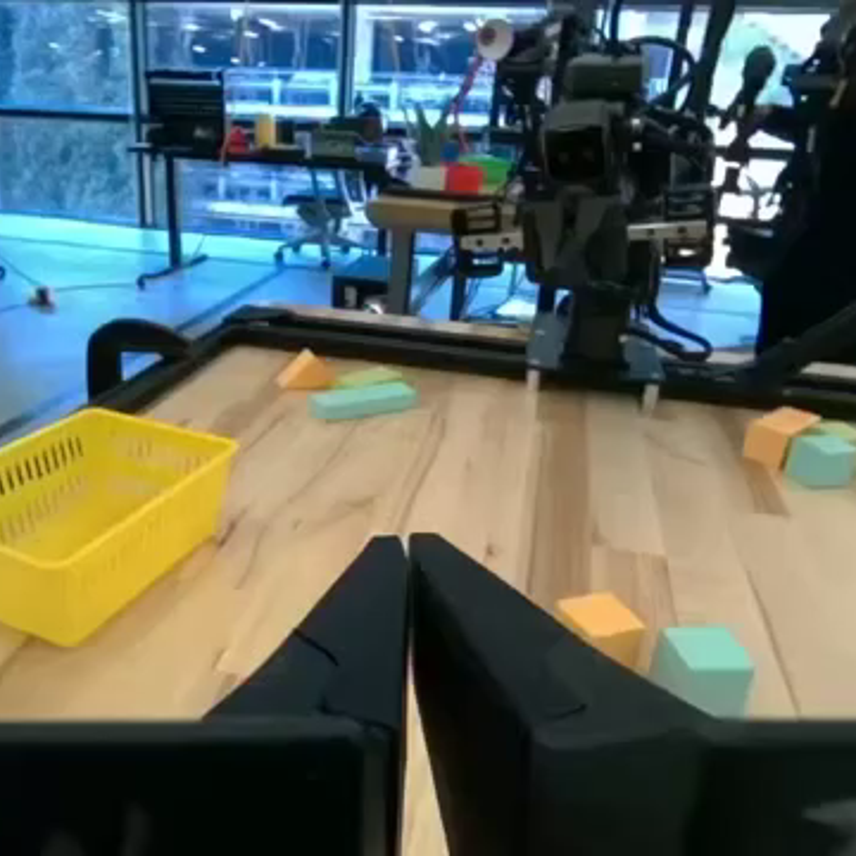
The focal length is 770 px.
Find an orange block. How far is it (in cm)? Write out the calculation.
Pixel: (598, 617)
Opposite edges: (573, 597), (640, 650)
Size in pixels = √((640 − 573)² + (650 − 597)²) = 85 px
True size ≈ 3.7 cm
Distance from the camera = focal length × true size ÷ size in pixels = 770 × 3.7 ÷ 85 = 33.5 cm
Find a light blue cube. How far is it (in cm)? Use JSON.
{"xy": [702, 666], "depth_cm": 32.4}
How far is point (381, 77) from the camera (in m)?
4.31
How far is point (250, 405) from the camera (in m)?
0.66
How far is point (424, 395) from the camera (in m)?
0.70
